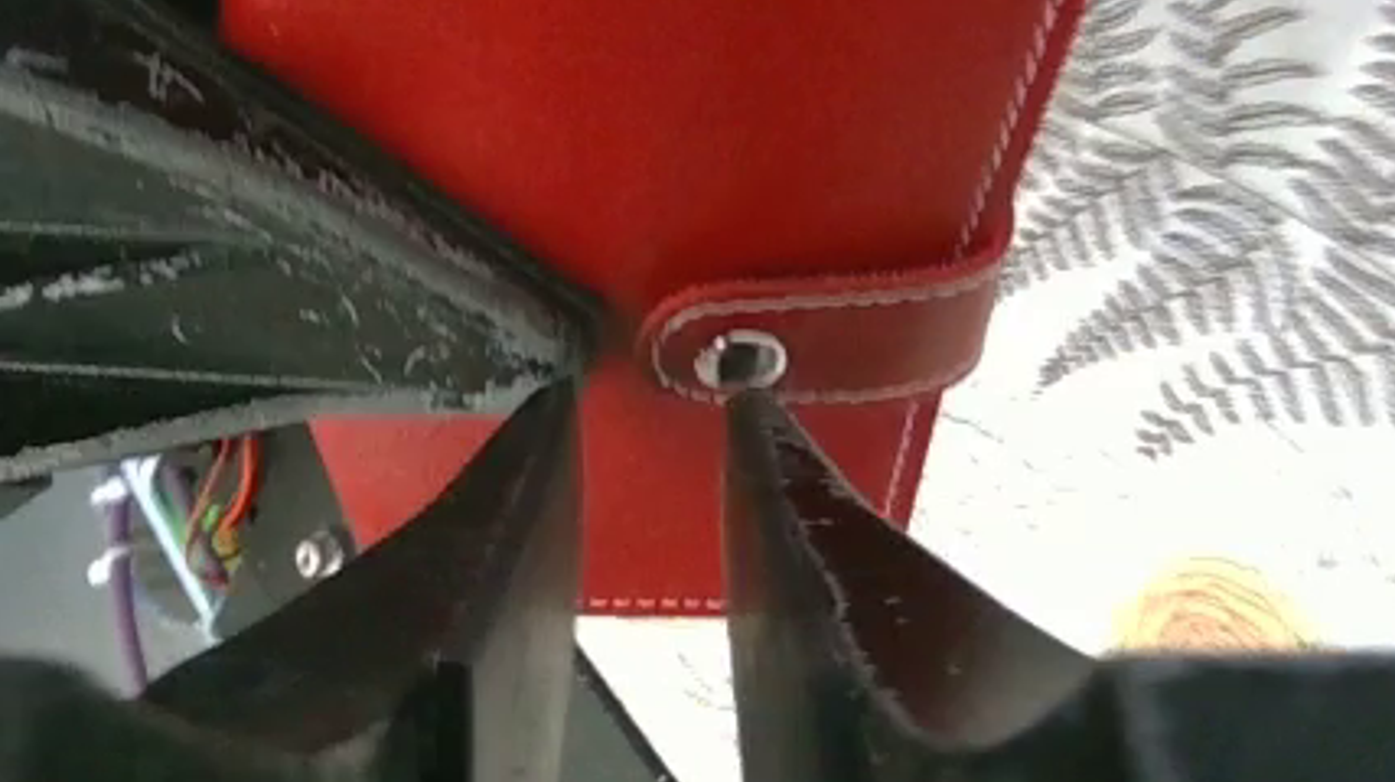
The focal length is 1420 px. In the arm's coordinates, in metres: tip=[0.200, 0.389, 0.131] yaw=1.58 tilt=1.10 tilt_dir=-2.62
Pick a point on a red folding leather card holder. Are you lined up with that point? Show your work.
Red folding leather card holder: pixel (715, 86)
Spot straight below the gripper: (700, 414)
Error right in the image ≈ 0.021 m
Error up in the image ≈ 0.032 m
Image right, in the arm's axes = (cos(yaw), sin(yaw)) = (cos(1.58), sin(1.58)) = (-0.009, 1.000)
Image up, in the arm's axes = (-sin(yaw), cos(yaw)) = (-1.000, -0.009)
Move = error right · image right + error up · image up = 0.021 · (-0.009, 1.000) + 0.032 · (-1.000, -0.009) = (-0.032, 0.021) m
New position = tip + move = (0.200, 0.389) + (-0.032, 0.021) = (0.168, 0.410) m
Length of the move = √((-0.032)² + 0.021²) = 0.038 m
Lined up (within 0.02 m)? 0.038 ≥ 0.02, so no
